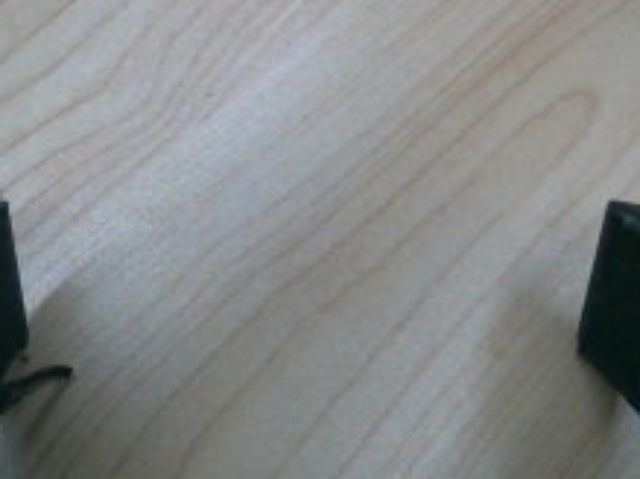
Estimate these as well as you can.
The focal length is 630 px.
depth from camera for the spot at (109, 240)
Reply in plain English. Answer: Roughly 10.0 cm.
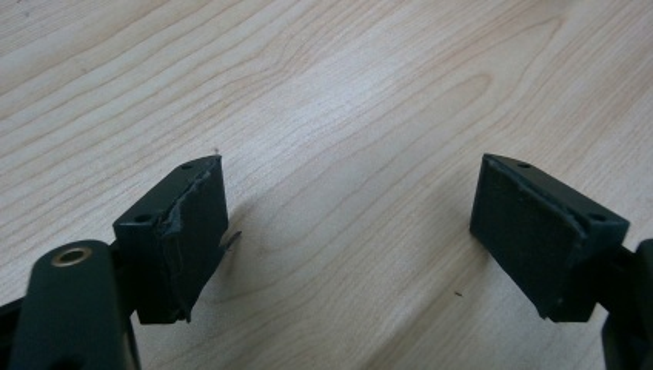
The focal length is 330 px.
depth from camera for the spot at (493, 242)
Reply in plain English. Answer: Roughly 8.4 cm.
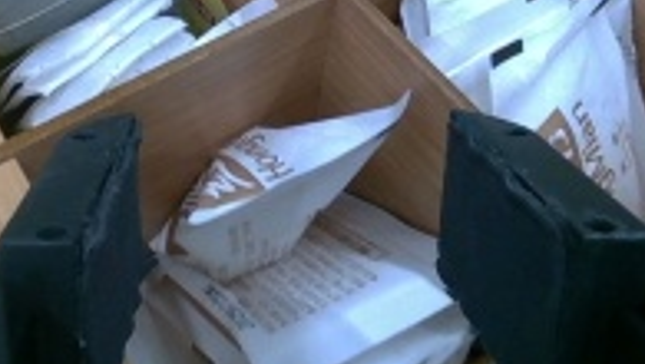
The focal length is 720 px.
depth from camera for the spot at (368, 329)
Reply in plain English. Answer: Roughly 12.5 cm.
